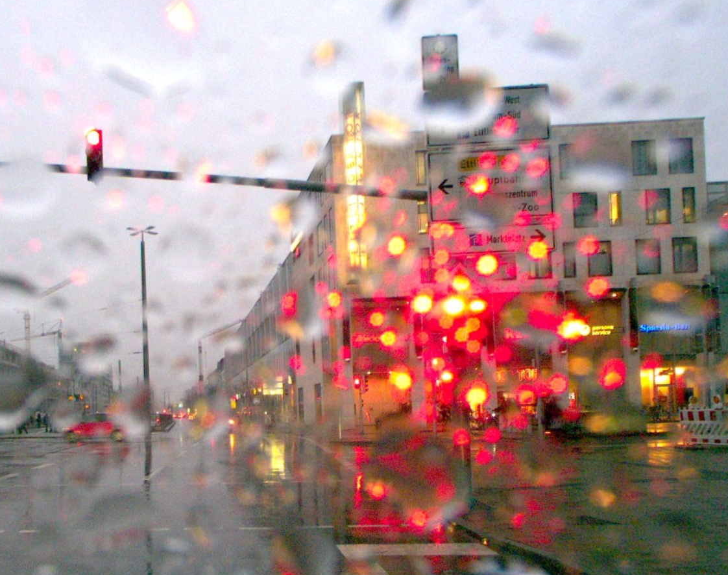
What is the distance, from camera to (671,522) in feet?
26.6

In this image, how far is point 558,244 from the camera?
38.4ft

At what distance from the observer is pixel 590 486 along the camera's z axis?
11.2 m

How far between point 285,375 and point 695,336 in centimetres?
3399

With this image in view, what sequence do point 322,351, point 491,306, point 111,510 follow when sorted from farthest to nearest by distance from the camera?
point 322,351 > point 491,306 > point 111,510

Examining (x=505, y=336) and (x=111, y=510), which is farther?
(x=505, y=336)

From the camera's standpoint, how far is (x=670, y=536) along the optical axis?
7.15m

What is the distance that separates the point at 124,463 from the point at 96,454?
1.58m

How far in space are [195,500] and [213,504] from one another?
0.44 metres

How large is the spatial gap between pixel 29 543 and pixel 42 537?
23 centimetres

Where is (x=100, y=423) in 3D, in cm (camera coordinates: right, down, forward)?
(-1359, 671, 3007)

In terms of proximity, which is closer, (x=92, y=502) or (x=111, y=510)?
(x=111, y=510)

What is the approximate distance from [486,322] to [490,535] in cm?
4176

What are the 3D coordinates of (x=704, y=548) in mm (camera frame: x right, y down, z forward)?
(3116, 2475, 6598)

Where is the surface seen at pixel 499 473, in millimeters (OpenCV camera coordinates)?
(2616, 3711, 13264)

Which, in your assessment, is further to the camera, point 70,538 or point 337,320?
point 337,320

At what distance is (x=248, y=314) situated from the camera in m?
56.2

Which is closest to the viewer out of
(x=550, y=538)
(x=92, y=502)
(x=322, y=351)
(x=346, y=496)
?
(x=550, y=538)

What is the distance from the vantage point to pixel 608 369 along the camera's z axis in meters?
53.6

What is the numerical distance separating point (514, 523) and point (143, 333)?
39.6 meters

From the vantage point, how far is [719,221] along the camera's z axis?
37.0 feet

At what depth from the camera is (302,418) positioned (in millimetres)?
55812

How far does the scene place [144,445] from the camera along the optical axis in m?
30.5
